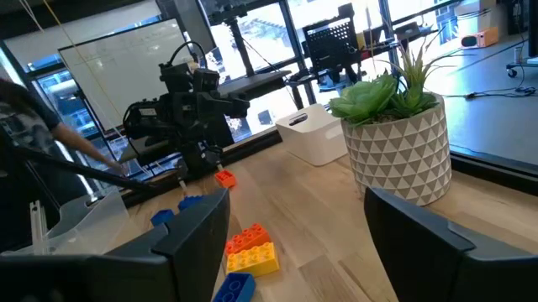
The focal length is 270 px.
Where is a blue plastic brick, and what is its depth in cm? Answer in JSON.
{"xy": [241, 286], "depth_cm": 30.6}
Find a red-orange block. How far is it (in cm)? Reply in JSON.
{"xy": [253, 237], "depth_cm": 38.4}
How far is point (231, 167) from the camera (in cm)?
73.2
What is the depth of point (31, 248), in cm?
60.4
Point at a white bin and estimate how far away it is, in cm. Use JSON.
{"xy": [311, 132], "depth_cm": 53.3}
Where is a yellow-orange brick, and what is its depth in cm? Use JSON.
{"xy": [255, 261], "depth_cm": 33.7}
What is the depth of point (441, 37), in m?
3.828
